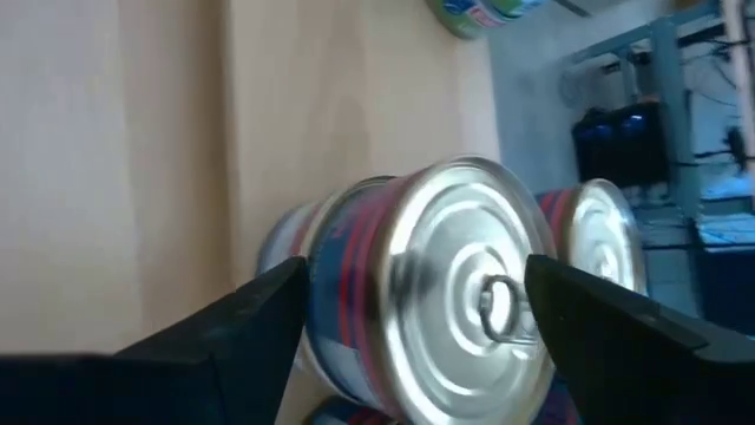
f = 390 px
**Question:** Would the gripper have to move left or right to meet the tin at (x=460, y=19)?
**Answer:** For the tin at (x=460, y=19), it's right.

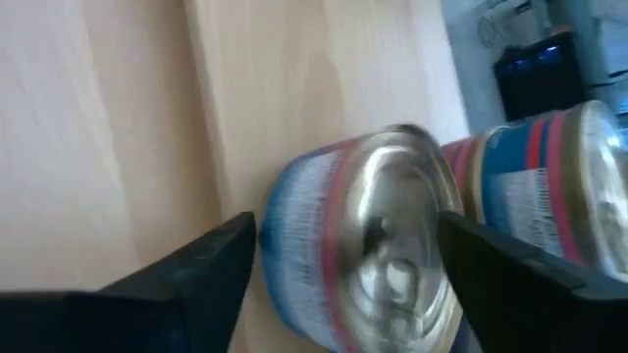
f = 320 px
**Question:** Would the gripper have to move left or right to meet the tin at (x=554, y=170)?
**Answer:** For the tin at (x=554, y=170), it's right.

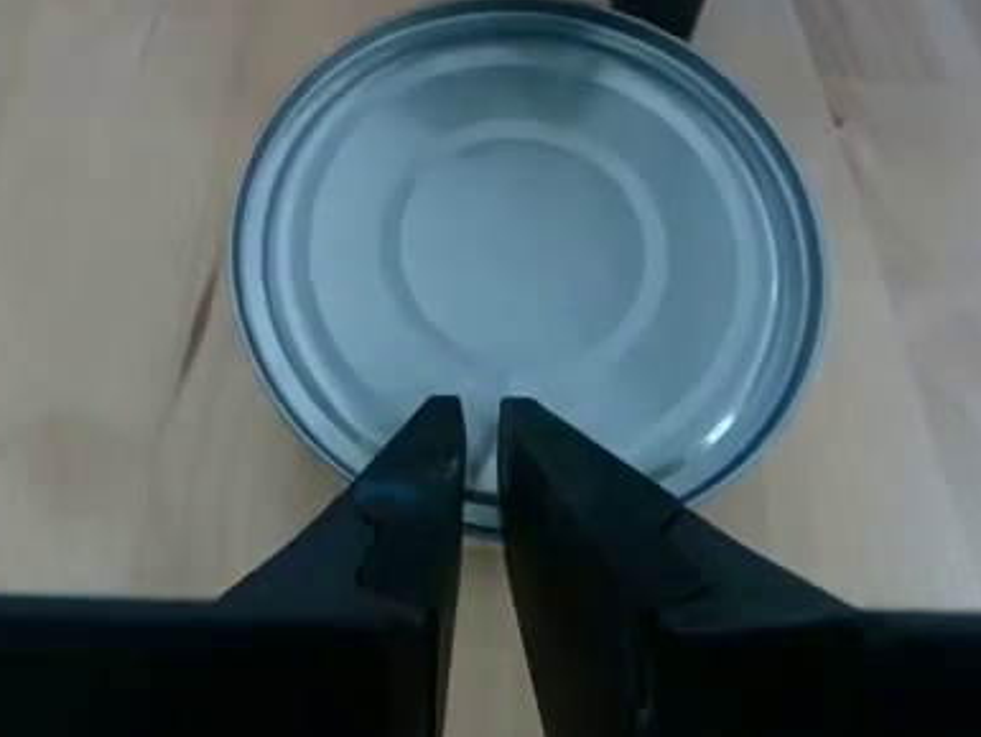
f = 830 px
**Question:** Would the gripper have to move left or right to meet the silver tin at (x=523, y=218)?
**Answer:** For the silver tin at (x=523, y=218), it's right.

